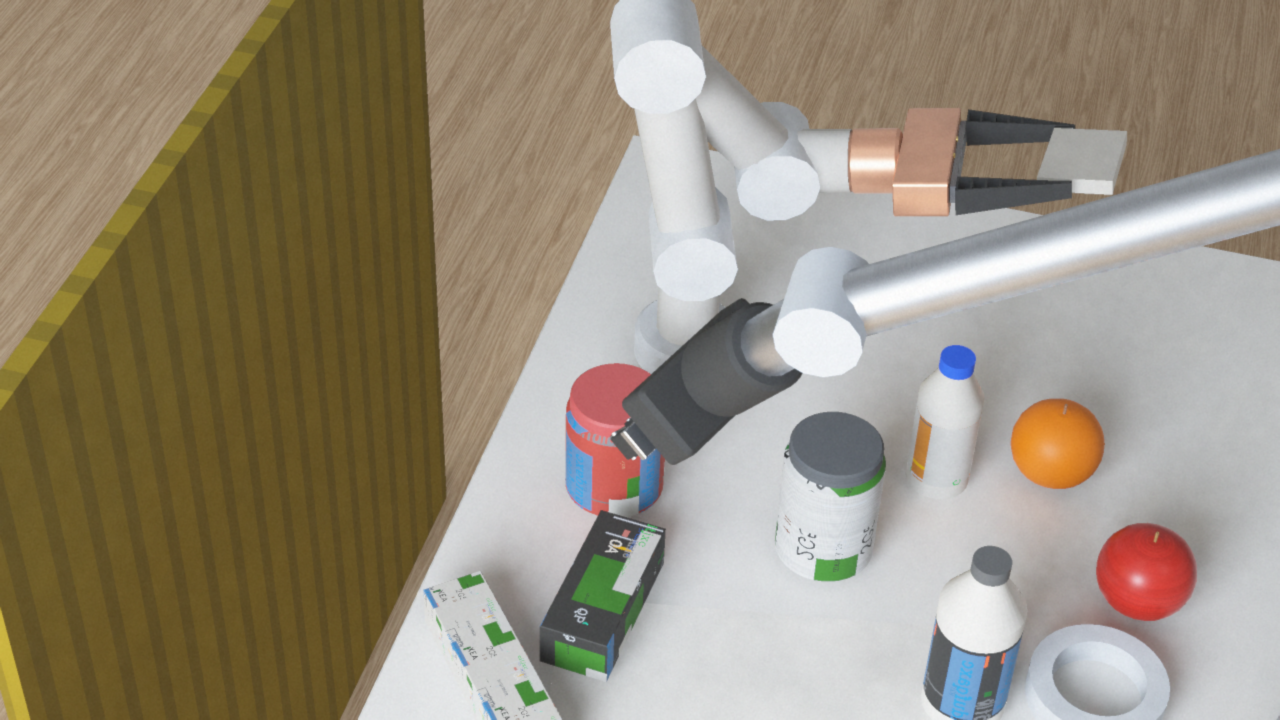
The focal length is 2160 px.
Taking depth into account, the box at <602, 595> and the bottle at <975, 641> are 0.31 m apart.
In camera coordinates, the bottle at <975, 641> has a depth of 1.64 m.
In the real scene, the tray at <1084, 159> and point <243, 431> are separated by 0.80 m, point to point.
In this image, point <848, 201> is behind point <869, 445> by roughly 0.44 m.
